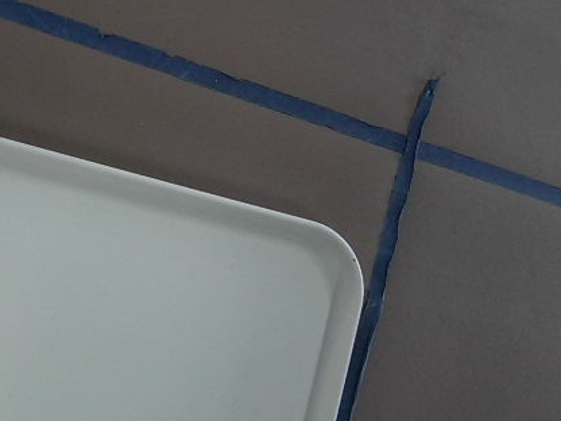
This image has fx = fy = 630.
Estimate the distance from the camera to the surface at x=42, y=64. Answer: around 10.7 inches
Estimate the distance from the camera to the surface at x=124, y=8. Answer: around 11.1 inches
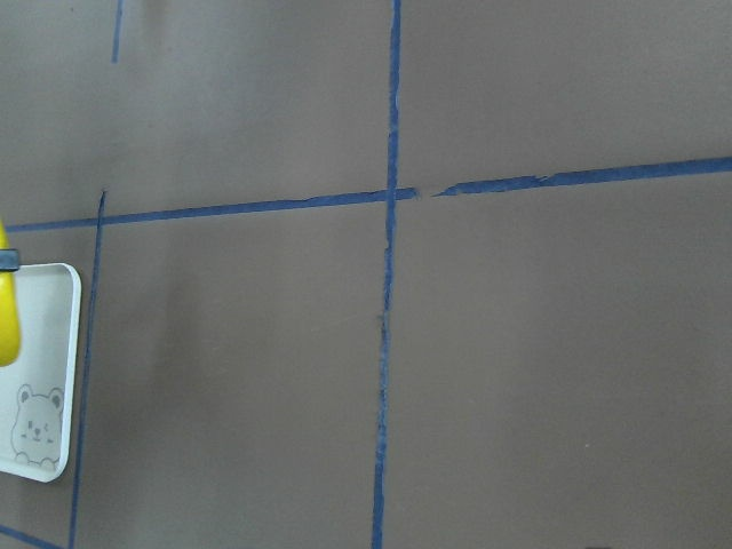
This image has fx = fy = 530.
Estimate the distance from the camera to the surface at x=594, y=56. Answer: around 15.9 inches
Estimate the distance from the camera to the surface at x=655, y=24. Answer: around 15.2 inches
